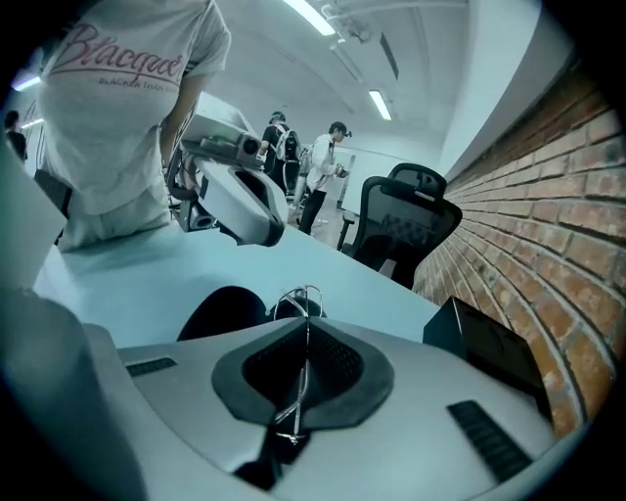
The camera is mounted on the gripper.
What's the z-distance of pixel column 308, row 328 from the camera?
100mm.
Is it pixel column 406, row 300 or pixel column 305, row 127 that's farther from the camera?
Pixel column 305, row 127.
What's the range from the camera to pixel column 317, row 127?
4404mm.
camera to pixel column 352, row 342 distance pls
67mm.
Which of these two is further from the camera: pixel column 337, row 204, pixel column 391, row 304?
Pixel column 337, row 204.
What is the direct line distance between pixel column 391, row 304 and pixel column 305, row 127?
6236mm.
If you measured straight from pixel column 317, row 127 to pixel column 337, row 204 with a ruler, what would you get?
2895mm.
